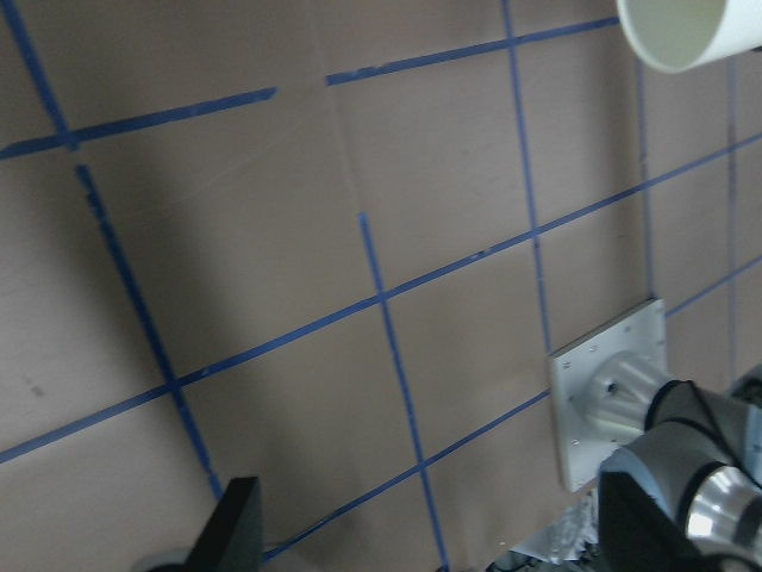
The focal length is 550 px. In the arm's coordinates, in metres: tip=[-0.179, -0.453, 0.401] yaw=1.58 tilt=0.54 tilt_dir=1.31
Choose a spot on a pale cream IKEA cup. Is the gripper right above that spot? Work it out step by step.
Pale cream IKEA cup: pixel (675, 36)
Where the gripper would land: (174, 258)
Gap right in the picture ≈ 0.218 m
Gap up in the picture ≈ 0.150 m
Picture right, in the arm's axes = (cos(yaw), sin(yaw)) = (cos(1.58), sin(1.58)) = (-0.009, 1.000)
Picture up, in the arm's axes = (-sin(yaw), cos(yaw)) = (-1.000, -0.009)
Move = gap right × picture right + gap up × picture up = 0.218 × (-0.009, 1.000) + 0.150 × (-1.000, -0.009) = (-0.152, 0.217) m
Target = tip + move = (-0.179, -0.453) + (-0.152, 0.217) = (-0.331, -0.236) m
Length of the move = √((-0.152)² + 0.217²) = 0.265 m
Lined up (within 0.02 m)? 0.265 ≥ 0.02, so no
